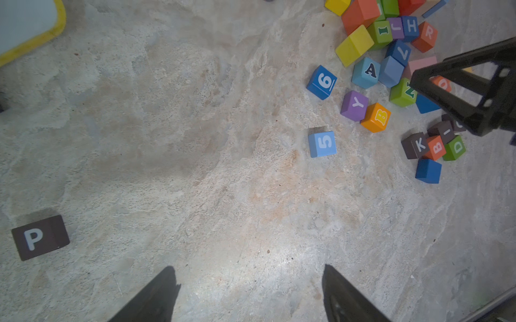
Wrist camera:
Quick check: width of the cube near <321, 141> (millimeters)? 34 mm
